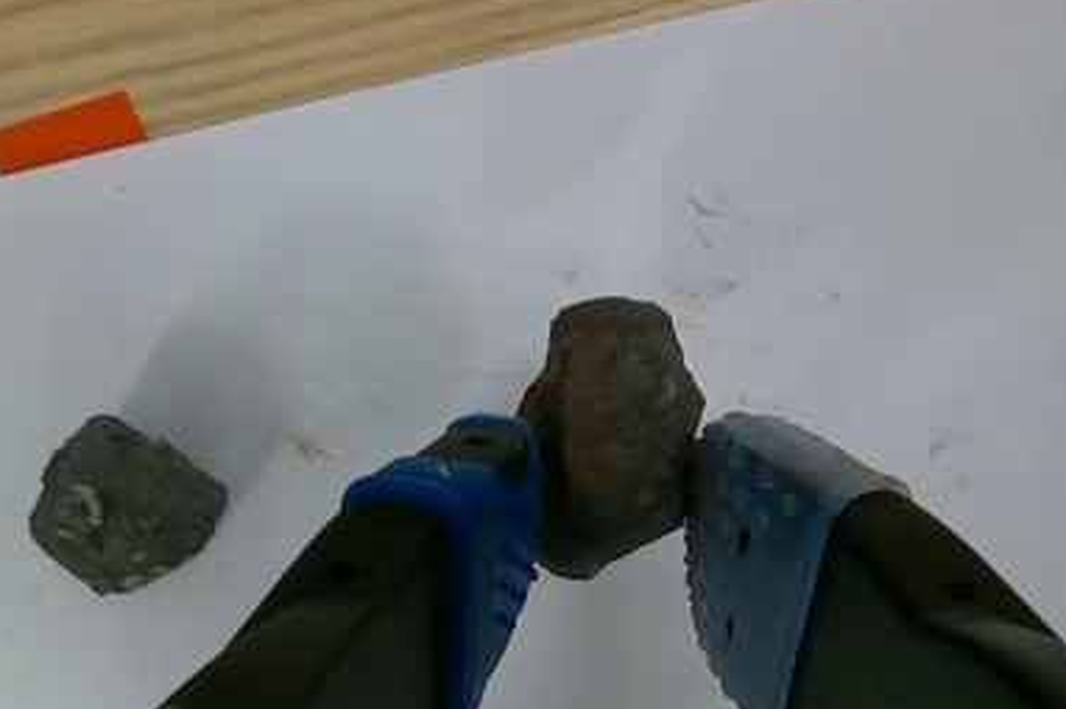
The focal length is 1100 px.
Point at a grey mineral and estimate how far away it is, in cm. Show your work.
Pixel: (126, 501)
Opposite edges: (72, 575), (169, 445)
Size in the image = sqrt((169 - 72)^2 + (575 - 445)^2) = 162 px
True size ≈ 2.1 cm
Depth = focal length * true size / size in the image = 1100 * 2.1 / 162 = 14.3 cm
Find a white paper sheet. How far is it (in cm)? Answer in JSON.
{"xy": [1042, 149], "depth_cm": 13.8}
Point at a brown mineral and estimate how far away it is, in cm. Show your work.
Pixel: (615, 425)
Opposite edges: (594, 298), (633, 552)
Size in the image = sqrt((633 - 594)^2 + (552 - 298)^2) = 257 px
True size ≈ 3.3 cm
Depth = focal length * true size / size in the image = 1100 * 3.3 / 257 = 14.1 cm
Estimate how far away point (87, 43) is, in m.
0.133
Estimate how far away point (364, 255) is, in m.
0.142
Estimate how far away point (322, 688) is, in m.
0.088
